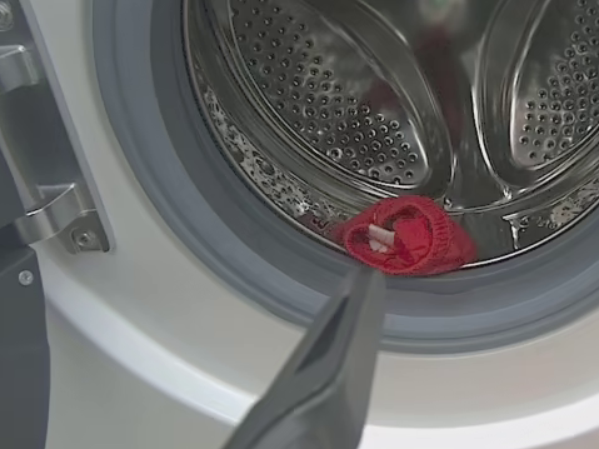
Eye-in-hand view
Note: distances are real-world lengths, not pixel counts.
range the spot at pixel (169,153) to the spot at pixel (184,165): 10 mm
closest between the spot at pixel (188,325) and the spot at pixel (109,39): the spot at pixel (109,39)
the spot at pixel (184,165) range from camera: 381 mm
